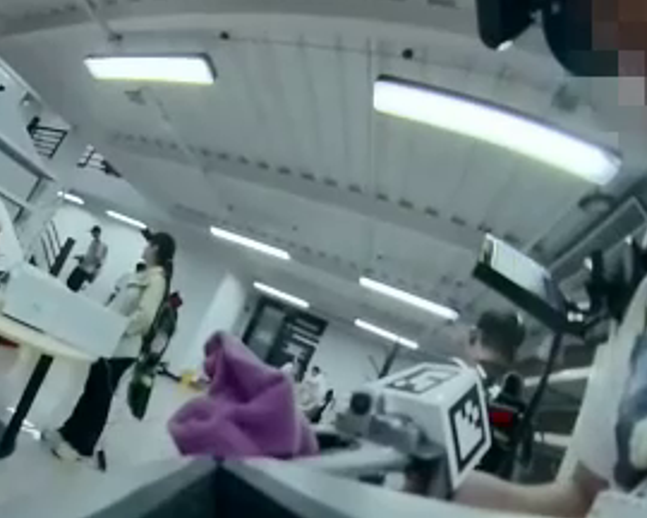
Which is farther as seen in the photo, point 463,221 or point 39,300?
point 463,221

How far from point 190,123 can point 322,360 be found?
13.022ft

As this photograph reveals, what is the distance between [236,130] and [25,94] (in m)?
7.025

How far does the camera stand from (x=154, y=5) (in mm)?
1838

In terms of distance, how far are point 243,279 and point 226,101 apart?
2.951m

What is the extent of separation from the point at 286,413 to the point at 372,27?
6.032 ft

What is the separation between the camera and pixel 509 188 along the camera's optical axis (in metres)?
2.513

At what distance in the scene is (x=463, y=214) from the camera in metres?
3.012

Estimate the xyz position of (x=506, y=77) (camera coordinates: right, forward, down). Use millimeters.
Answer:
(952, 1760, -892)

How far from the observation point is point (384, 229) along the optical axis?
3711 mm

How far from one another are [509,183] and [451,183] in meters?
0.404

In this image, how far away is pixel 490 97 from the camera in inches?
75.57

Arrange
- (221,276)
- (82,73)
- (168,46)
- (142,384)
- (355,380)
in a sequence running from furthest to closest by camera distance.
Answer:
(355,380) > (221,276) > (82,73) > (168,46) > (142,384)

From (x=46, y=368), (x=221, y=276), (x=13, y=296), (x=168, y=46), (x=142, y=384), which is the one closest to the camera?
(x=13, y=296)

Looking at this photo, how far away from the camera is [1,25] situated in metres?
2.165

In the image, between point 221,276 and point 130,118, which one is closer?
point 130,118

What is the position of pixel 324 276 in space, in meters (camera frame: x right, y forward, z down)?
(0.022, 4.983, 0.240)

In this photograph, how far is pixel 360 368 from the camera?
558.7cm

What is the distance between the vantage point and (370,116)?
7.872 ft

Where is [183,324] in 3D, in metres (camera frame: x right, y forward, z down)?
(-1.946, 4.768, 0.935)

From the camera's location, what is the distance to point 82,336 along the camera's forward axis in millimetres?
1450

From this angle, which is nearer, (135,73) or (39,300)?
(39,300)

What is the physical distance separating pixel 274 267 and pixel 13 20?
428.2 centimetres
